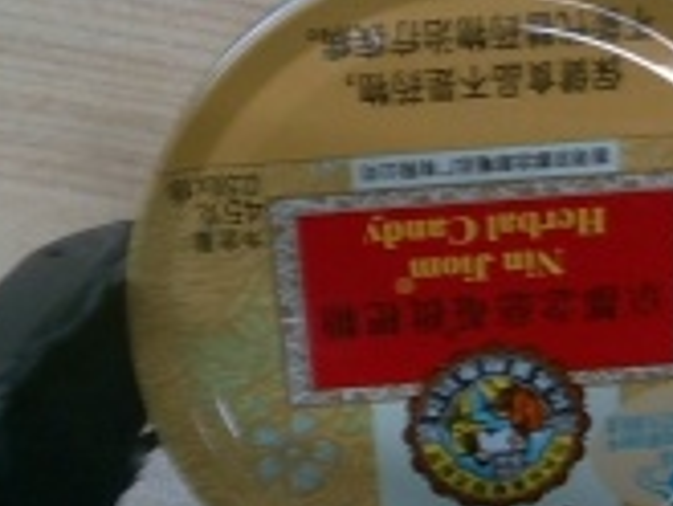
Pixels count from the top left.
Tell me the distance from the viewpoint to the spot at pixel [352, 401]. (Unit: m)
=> 0.077 meters
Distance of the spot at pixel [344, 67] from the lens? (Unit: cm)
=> 6.9 centimeters
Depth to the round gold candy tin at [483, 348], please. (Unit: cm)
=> 7.5 centimeters
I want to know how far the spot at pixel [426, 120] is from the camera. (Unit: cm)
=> 7.0 centimeters
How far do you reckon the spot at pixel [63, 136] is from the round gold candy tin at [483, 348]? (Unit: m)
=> 0.058 meters
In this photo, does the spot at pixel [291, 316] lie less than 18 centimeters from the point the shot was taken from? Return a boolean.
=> true
